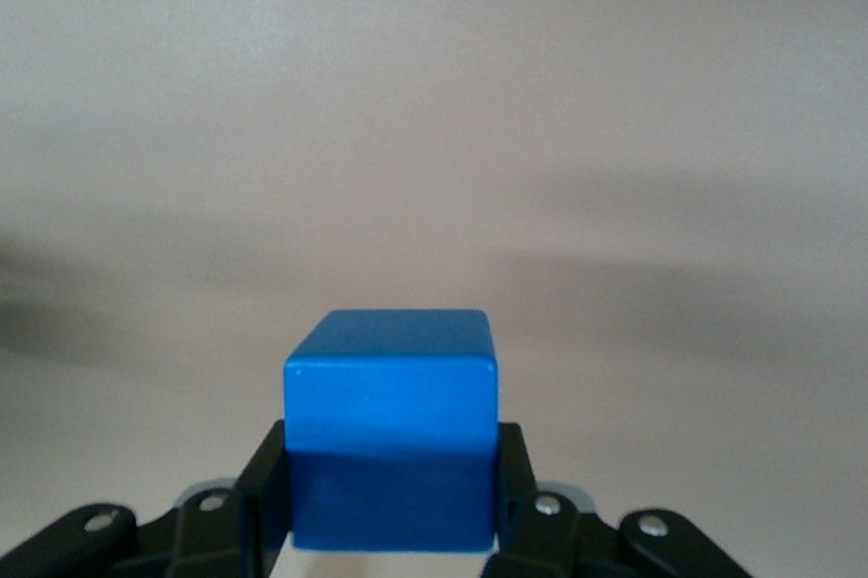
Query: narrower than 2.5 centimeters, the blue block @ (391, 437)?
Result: no
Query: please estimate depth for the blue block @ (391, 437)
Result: approximately 5.4 inches
